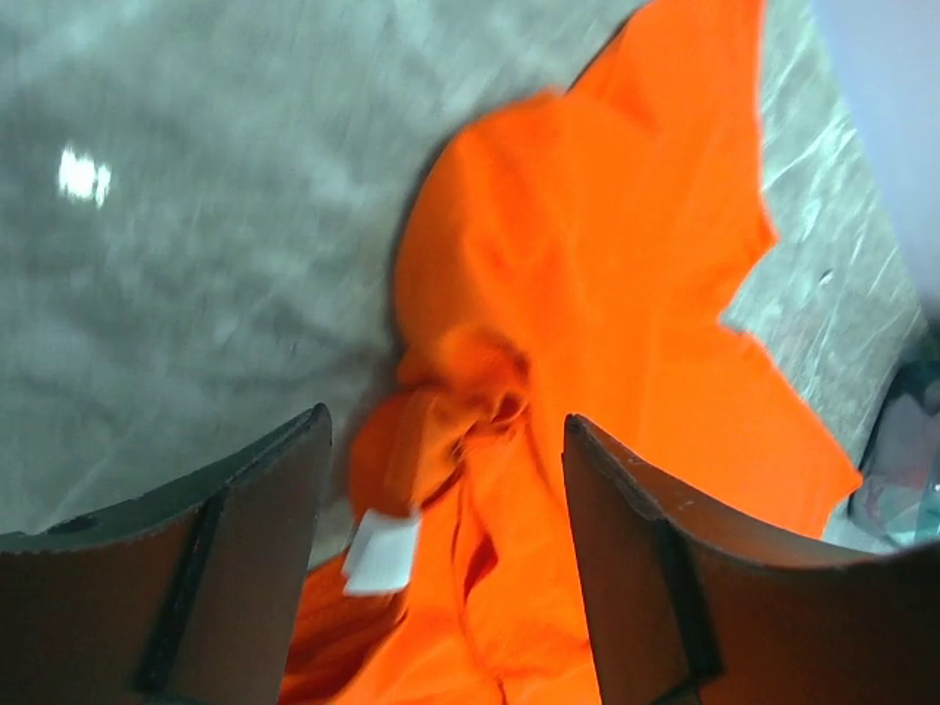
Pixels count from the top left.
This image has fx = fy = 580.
In this photo, the way the little white tag at (379, 558) must go, left or right, to reach the orange fabric at (589, 226) is right.
the on-screen vertical direction for getting the little white tag at (379, 558) to the orange fabric at (589, 226) is up
